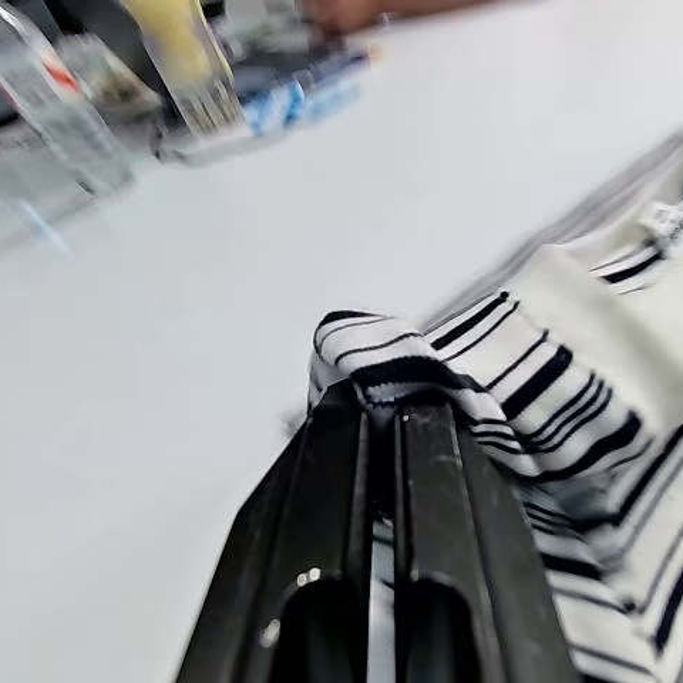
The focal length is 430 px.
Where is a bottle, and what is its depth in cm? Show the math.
Position in the image: (6, 43)
Endpoints: (18, 112), (68, 72)
Apparent size = sqrt((68 - 18)^2 + (112 - 72)^2) = 64 px
Physical size ≈ 6.6 cm
Distance from the camera = focal length * physical size / apparent size = 430 * 6.6 / 64 = 44.3 cm
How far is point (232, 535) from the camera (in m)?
0.060
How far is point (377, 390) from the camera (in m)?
0.079
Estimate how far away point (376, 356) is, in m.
0.083
